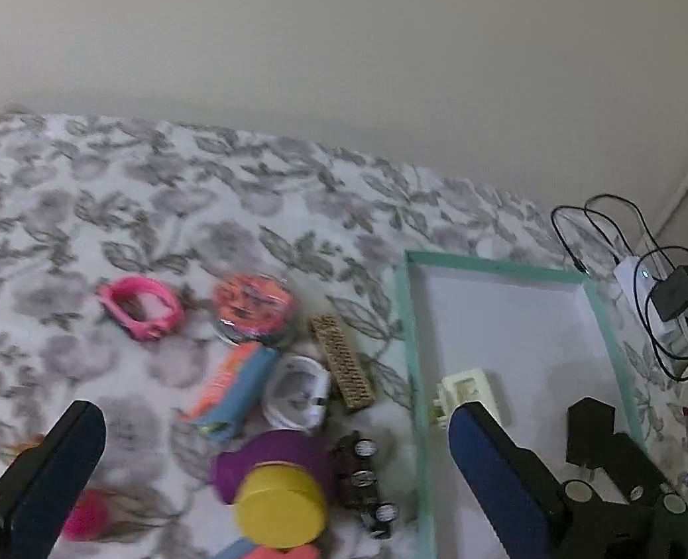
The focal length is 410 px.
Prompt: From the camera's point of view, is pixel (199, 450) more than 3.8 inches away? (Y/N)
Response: Y

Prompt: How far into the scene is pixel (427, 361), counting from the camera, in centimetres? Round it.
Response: 32 centimetres.

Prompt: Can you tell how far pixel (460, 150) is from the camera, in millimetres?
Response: Depth: 519 millimetres.

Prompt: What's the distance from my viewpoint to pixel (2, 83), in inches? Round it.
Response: 17 inches from the camera.

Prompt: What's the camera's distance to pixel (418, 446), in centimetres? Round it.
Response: Maybe 26 centimetres.

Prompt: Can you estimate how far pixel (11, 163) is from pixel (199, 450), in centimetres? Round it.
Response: Best guess: 44 centimetres.

